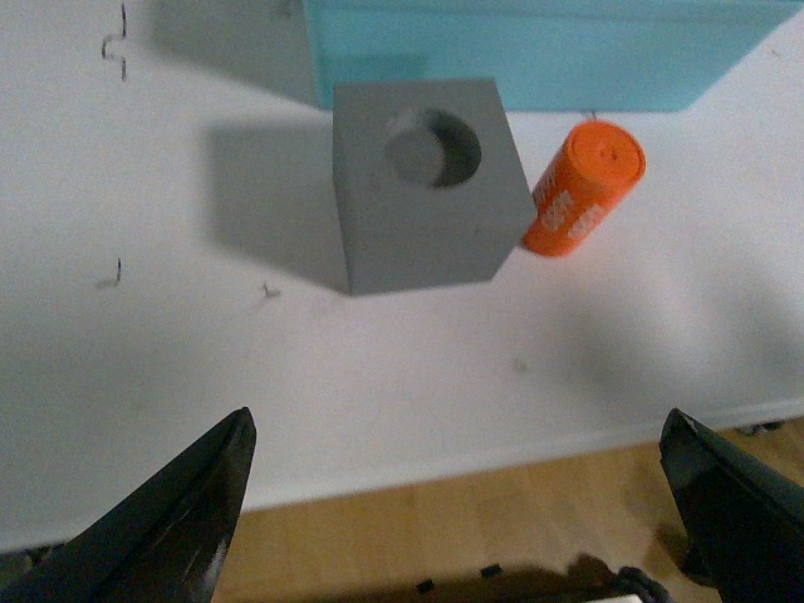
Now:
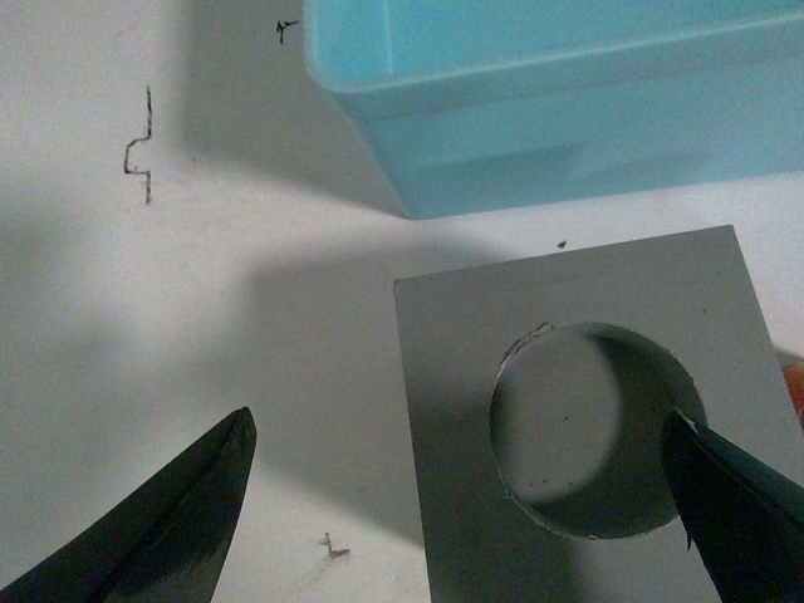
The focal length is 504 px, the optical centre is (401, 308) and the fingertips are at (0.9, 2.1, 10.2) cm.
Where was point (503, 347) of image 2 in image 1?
[388, 115]
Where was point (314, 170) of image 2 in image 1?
[255, 71]
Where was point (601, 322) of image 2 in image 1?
[435, 109]
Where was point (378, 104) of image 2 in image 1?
out of view
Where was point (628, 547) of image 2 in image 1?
[451, 189]
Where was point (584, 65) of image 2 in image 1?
out of view
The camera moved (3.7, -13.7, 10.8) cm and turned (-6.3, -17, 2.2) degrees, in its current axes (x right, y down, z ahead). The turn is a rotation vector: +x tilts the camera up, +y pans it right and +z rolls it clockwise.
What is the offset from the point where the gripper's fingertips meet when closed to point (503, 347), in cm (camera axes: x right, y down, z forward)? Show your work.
Match in image 1: (388, 115)
Lens distortion: small
Corrected for the turn = (388, 115) rotated by (6.3, 17, -2.2) degrees = (535, 37)
Shift in y = 37 - 347 = -310 px
Pixels from centre = 37 - 308 = -271 px
Depth = (focal length * move down - pixels from centre * move ahead) / shift = (504 * (-13.7) - (-271) * 10.8) / (-310) = (-6904.8 - (-2926.8)) / (-310) = -3978 / (-310) = 12.8 cm
Right of the camera = (x - centre x) * depth / focal length = (503 - 401) * 12.8 / 504 = 2.6 cm
Down from the camera = (y - centre y) * depth / focal length = (347 - 308) * 12.8 / 504 = 1.0 cm
From the fingertips = (right, down, depth) - fingertips = (2.6, 1.0, 12.8) - (0.9, 2.1, 10.2) = (1.7, -1.1, 2.6) cm
Would closing now pinch that exact spot? no
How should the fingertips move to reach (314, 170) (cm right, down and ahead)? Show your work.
Match in image 1: (255, 71)
Lens distortion: small
Corrected for the turn = (255, 71) rotated by (6.3, 17, -2.2) degrees = (395, 15)
Shift in y = 15 - 170 = -155 px
Pixels from centre = 15 - 308 = -293 px
Depth = (focal length * move down - pixels from centre * move ahead) / shift = (504 * (-13.7) - (-293) * 10.8) / (-155) = (-6904.8 - (-3164.4)) / (-155) = -3740.4 / (-155) = 24.1 cm
Right of the camera = (x - centre x) * depth / focal length = (314 - 401) * 24.1 / 504 = -4.2 cm
Down from the camera = (y - centre y) * depth / focal length = (170 - 308) * 24.1 / 504 = -6.6 cm
From the fingertips = (right, down, depth) - fingertips = (-4.2, -6.6, 24.1) - (0.9, 2.1, 10.2) = (-5.1, -8.7, 13.9) cm
Would closing now pinch that exact spot? no
